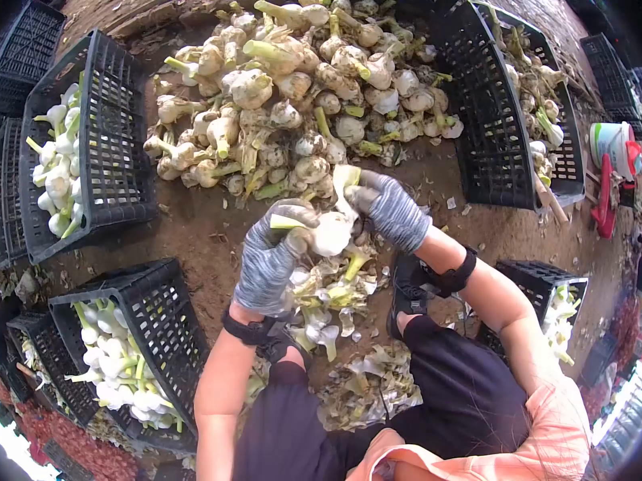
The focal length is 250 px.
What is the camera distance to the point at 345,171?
0.963 feet

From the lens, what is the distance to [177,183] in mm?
471

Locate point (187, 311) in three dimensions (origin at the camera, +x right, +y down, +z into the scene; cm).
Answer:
(-31.6, 16.8, 50.9)

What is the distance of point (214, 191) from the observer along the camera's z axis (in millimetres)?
478

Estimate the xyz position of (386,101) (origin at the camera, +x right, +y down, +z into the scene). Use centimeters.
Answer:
(12.0, -25.1, 38.5)

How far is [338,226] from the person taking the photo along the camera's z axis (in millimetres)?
254

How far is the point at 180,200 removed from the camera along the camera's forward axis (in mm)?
480

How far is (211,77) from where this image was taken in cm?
39.0

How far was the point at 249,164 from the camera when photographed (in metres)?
0.38

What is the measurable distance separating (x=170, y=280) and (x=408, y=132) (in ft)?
1.96

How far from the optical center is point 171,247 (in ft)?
1.64

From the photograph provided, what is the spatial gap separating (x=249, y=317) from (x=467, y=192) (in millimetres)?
548

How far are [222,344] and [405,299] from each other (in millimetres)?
376

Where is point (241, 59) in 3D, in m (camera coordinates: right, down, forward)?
(-0.155, -0.366, 0.378)

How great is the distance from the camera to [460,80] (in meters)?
0.41

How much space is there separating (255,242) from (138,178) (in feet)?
1.30
